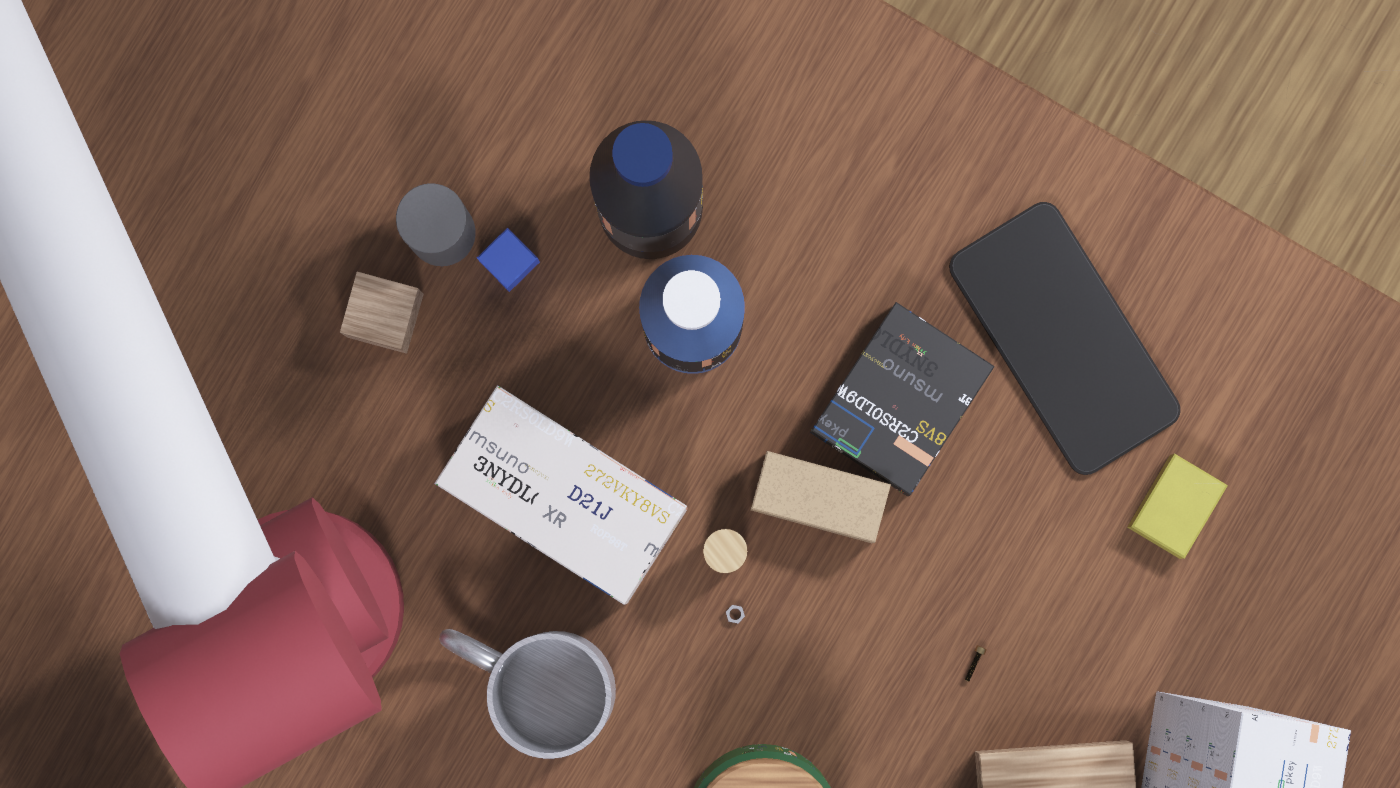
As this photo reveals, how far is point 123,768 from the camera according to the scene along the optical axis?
1.796 meters

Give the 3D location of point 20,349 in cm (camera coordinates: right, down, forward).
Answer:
(-38.9, -2.5, 181.1)

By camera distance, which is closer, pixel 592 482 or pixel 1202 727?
pixel 1202 727

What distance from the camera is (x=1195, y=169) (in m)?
2.651

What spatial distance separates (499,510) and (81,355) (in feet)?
1.052

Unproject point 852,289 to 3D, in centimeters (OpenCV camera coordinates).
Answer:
(8.7, -6.0, 181.2)

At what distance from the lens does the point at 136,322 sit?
1485 millimetres

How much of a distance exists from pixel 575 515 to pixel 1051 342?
29.4 centimetres

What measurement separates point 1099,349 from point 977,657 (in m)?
0.188

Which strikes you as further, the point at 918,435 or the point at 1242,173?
the point at 1242,173

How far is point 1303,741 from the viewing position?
4.951ft

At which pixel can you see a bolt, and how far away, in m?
(975, 662), 1.795 m

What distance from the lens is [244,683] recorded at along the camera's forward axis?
1.423m

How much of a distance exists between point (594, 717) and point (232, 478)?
38.0cm

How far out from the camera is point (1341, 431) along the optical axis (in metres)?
1.806

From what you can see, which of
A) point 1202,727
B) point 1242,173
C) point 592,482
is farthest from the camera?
point 1242,173

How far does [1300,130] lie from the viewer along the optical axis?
2.652 m

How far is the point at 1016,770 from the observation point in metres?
1.766
